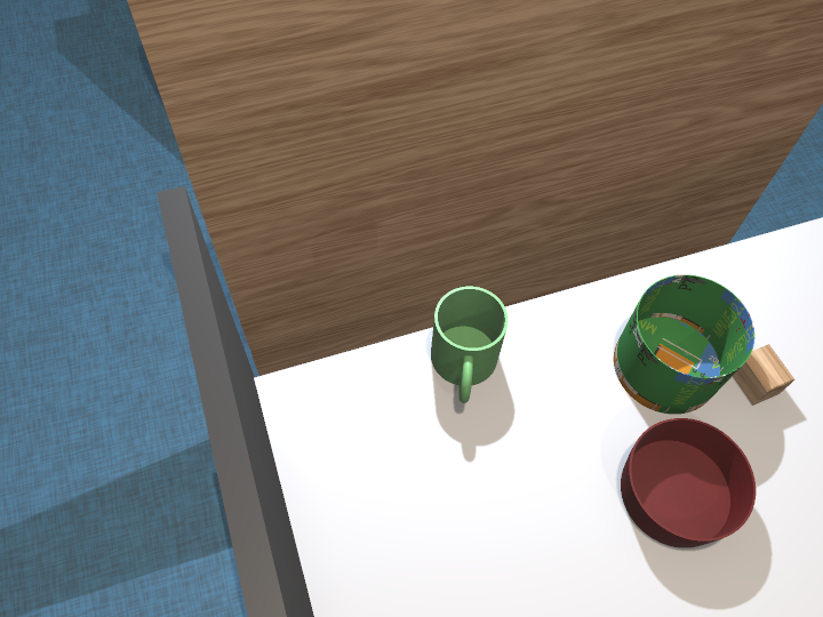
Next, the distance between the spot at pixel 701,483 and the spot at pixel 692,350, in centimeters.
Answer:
About 14.9cm.
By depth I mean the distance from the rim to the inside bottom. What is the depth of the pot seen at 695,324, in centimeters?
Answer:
About 8.6cm.
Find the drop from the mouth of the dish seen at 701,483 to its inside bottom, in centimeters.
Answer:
About 4.6cm.
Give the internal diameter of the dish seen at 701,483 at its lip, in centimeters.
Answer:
About 11.5cm.
